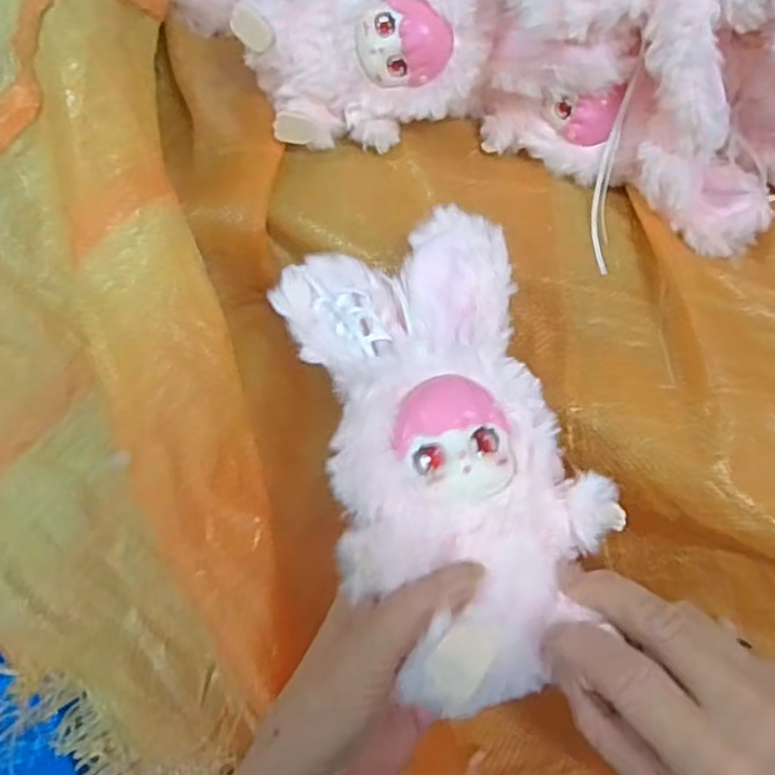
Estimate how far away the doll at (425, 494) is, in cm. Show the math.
Edges: (342, 254), (508, 702)
Actual size ≈ 21.3 cm
Apparent size = √((508 − 342)² + (702 − 254)²) = 478 px
Focal length ≈ 730 px
Depth = focal length × actual size ÷ apparent size = 730 × 21.3 ÷ 478 = 32.5 cm
